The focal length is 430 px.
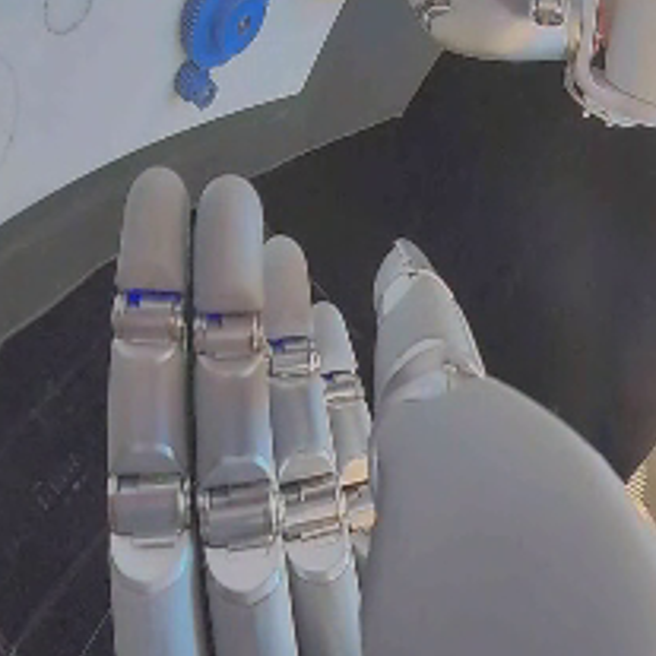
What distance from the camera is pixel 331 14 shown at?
34.5cm

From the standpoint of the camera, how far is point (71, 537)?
0.620m

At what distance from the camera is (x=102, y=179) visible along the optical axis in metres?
0.257

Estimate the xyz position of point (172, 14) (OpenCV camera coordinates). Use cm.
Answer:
(-9.1, -13.6, 21.4)

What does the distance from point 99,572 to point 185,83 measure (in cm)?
63.9

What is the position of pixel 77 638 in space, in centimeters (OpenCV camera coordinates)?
(-42.5, 36.6, 56.6)

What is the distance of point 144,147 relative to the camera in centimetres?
27.4

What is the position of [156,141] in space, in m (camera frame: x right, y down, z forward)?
(-0.119, -0.102, 0.280)

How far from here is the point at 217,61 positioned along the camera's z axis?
0.246m

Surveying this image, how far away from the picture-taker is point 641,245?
3.010ft

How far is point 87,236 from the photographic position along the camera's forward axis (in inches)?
10.87

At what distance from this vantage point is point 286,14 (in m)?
0.299

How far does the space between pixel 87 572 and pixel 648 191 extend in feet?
4.513

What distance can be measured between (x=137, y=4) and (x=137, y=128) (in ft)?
0.235

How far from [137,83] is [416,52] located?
1.647 ft

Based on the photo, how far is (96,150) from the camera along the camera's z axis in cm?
23.3
